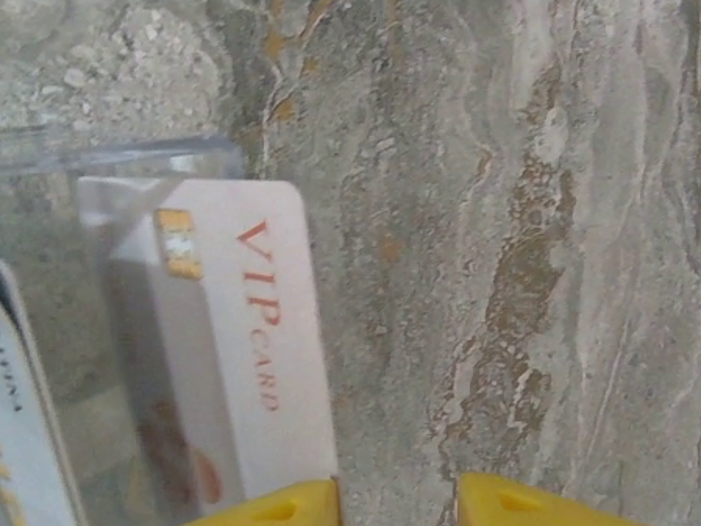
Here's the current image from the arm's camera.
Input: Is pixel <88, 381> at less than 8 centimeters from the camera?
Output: No
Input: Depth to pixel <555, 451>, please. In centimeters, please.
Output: Looks like 22.2 centimeters.
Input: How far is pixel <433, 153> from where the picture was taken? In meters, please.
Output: About 0.173 meters from the camera.
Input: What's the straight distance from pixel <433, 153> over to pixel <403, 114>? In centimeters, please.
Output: About 1.4 centimeters.
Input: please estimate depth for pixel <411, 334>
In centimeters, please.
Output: That's 18.4 centimeters.
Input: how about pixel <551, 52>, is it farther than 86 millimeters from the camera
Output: Yes
